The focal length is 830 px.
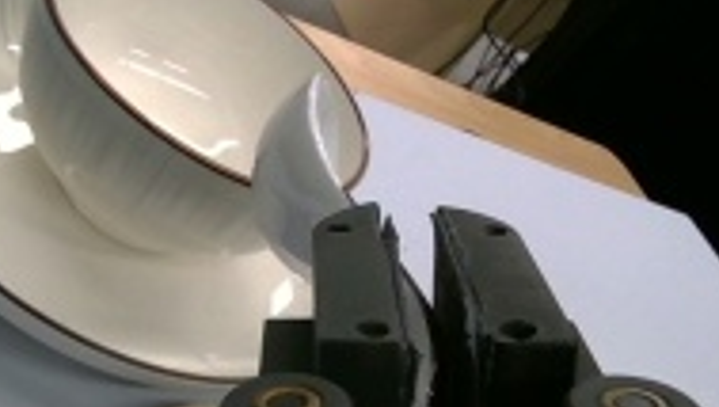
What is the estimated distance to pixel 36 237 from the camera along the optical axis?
0.257 metres

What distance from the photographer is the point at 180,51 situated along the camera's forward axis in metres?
0.306

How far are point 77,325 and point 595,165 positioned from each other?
1.942 feet

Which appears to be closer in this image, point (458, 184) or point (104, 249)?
point (104, 249)

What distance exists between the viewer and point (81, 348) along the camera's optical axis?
0.211 m

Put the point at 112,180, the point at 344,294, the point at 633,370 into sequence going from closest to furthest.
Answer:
the point at 344,294, the point at 112,180, the point at 633,370

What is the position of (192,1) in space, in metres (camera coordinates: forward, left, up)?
(0.305, 0.061, 0.073)

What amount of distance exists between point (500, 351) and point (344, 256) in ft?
0.094

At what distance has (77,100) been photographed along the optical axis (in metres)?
0.223

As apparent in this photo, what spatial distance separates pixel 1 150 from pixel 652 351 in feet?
1.292

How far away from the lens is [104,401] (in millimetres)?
239

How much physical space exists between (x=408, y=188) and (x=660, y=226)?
1.001 ft

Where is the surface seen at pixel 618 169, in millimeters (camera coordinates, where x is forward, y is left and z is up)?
(777, -239, 30)

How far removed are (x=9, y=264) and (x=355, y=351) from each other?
195 millimetres

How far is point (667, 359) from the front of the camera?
0.510 meters

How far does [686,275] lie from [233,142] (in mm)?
444

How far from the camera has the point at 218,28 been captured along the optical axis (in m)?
0.310

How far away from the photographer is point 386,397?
0.079m

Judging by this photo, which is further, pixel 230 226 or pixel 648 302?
pixel 648 302

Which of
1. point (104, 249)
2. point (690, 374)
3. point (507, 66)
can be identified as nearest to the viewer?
point (104, 249)

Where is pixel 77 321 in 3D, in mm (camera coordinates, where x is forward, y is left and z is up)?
(244, 85, -36)

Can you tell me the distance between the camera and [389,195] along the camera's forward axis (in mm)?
439

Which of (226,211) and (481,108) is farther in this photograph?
(481,108)
